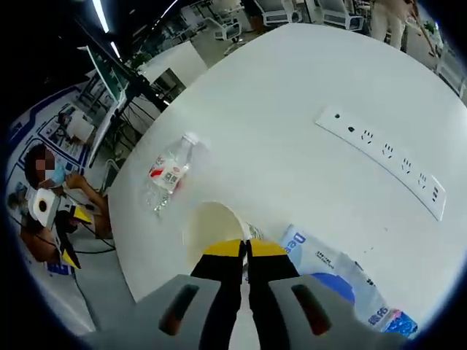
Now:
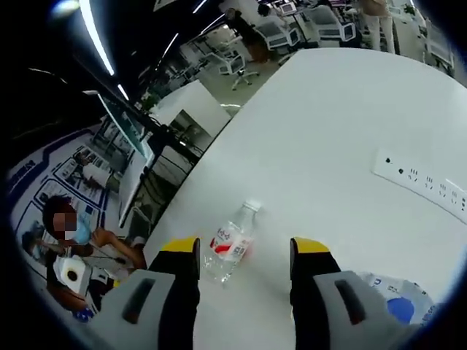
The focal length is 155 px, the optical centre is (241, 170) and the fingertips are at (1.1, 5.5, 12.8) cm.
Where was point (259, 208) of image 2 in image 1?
[196, 142]
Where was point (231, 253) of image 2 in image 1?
[162, 178]
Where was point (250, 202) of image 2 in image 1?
[189, 135]
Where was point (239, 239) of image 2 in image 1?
[171, 165]
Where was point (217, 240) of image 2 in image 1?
[154, 166]
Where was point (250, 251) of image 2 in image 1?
[184, 183]
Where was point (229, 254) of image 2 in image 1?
[161, 179]
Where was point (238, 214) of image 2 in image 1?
[177, 144]
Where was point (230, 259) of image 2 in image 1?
[163, 186]
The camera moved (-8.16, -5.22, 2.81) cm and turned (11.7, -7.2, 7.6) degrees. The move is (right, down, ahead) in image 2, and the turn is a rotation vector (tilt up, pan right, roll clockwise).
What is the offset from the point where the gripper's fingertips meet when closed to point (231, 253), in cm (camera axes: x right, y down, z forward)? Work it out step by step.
In image 1: (162, 178)
Lens distortion: too large to triangulate
Depth by eye: about 22.1 cm
Right of the camera: about -1.6 cm
Down from the camera: about 13.4 cm
Offset = (right, down, depth) - fingertips = (-1.6, 13.4, 22.1) - (1.1, 5.5, 12.8) = (-2.7, 7.9, 9.3) cm
Between the fingers? no
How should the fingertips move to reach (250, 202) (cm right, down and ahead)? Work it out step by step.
In image 1: (189, 135)
Lens distortion: too large to triangulate
Depth by eye: about 26.0 cm
Right of the camera: about 1.6 cm
Down from the camera: about 5.5 cm
Offset = (right, down, depth) - fingertips = (1.6, 5.5, 26.0) - (1.1, 5.5, 12.8) = (0.5, 0.0, 13.2) cm
Between the fingers? no
